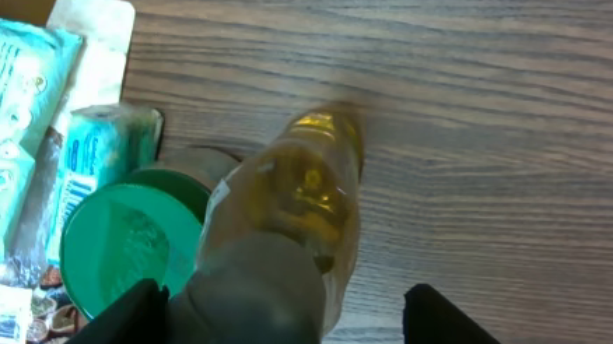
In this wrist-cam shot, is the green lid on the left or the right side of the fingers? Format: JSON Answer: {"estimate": "left"}
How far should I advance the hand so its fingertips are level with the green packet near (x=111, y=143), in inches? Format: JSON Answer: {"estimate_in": 4.5}
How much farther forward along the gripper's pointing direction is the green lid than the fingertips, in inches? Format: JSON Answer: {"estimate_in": 2.7}
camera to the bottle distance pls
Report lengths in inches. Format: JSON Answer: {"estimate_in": 3.2}
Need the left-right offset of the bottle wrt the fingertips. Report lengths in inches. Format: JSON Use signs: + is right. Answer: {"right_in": -0.3}
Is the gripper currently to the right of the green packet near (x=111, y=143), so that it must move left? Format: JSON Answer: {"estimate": true}
